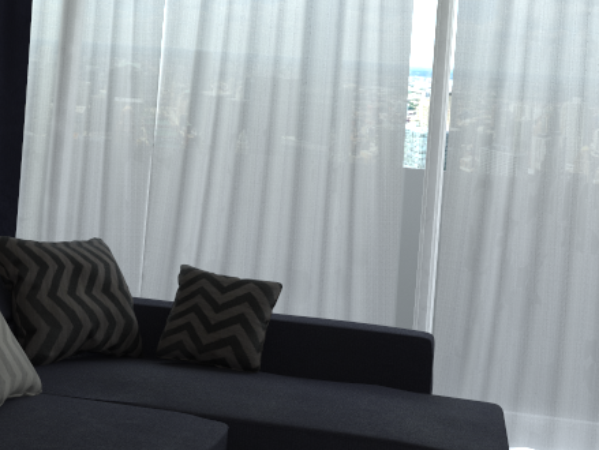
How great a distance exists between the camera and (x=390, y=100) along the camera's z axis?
5.23 m

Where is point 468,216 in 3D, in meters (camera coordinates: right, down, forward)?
(0.71, -0.04, 5.17)

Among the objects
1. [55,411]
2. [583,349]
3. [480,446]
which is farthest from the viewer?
[583,349]

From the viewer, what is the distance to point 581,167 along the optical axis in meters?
5.07

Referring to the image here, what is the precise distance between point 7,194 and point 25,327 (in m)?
1.29

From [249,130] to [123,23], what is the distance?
0.76 metres

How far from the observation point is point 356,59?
5.19 metres

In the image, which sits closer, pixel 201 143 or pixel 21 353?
pixel 21 353

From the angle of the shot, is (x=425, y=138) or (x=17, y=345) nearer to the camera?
(x=17, y=345)

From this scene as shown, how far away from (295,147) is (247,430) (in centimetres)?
172

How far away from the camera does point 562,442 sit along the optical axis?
516 cm

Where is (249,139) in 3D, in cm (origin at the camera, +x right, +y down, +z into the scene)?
(-22, -37, 529)

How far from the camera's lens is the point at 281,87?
17.3 feet

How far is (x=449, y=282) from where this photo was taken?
5.18 metres

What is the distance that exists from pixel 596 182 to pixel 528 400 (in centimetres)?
94

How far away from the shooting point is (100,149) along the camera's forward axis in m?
5.43

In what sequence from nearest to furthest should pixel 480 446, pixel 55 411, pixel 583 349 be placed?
pixel 55 411 → pixel 480 446 → pixel 583 349

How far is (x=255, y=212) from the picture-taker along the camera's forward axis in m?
5.32

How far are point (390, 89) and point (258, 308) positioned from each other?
48.7 inches

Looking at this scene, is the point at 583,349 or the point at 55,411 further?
the point at 583,349

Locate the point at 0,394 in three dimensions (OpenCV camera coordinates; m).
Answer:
(-0.85, 0.48, 3.47)

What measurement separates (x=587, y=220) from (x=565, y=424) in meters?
0.84

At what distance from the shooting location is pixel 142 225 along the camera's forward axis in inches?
212
